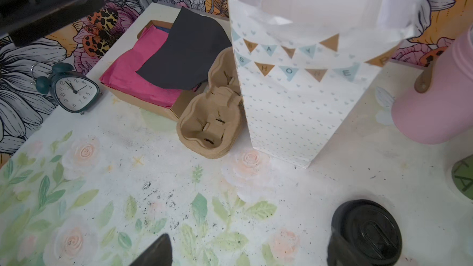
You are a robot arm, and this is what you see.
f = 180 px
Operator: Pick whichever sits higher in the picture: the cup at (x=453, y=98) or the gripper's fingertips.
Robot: the cup at (x=453, y=98)
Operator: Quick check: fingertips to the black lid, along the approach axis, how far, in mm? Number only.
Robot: 117
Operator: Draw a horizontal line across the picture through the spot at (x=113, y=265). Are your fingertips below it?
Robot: no
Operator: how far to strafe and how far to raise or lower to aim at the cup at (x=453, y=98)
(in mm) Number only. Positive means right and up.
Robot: +280, +26
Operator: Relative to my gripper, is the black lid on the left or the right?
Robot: right
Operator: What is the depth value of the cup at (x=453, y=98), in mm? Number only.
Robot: 244
